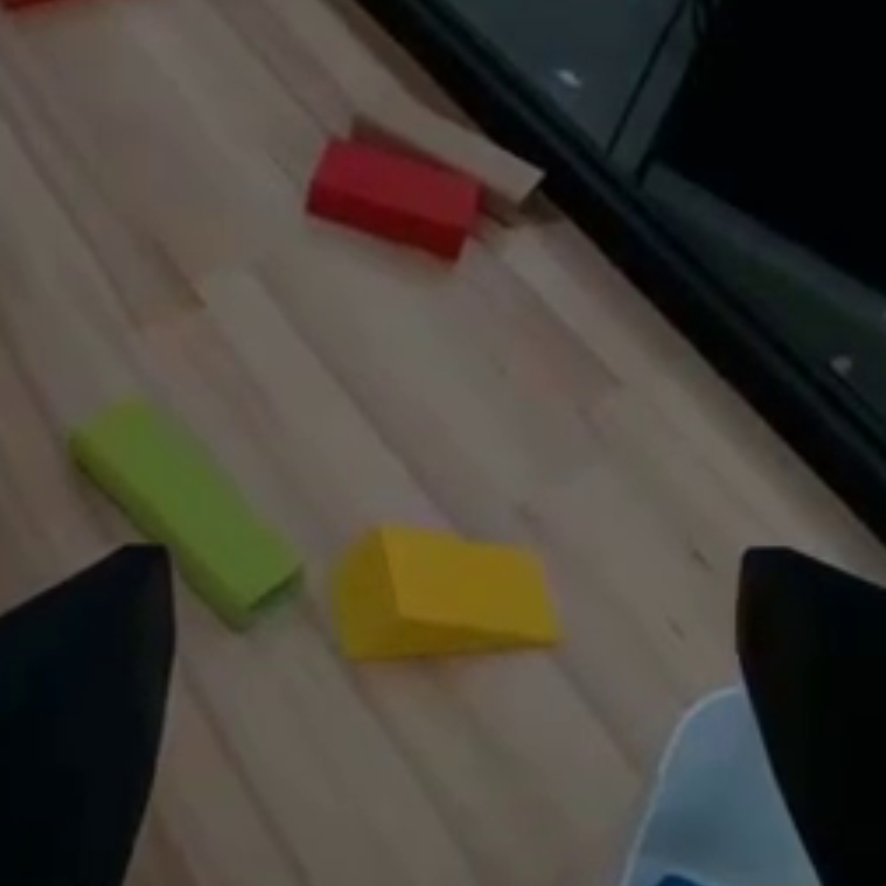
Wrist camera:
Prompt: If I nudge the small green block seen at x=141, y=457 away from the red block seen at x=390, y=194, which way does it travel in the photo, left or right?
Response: Left

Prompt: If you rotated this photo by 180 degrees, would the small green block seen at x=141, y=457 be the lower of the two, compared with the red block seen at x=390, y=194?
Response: No

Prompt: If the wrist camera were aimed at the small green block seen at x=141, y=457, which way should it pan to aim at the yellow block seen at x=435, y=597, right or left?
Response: Right

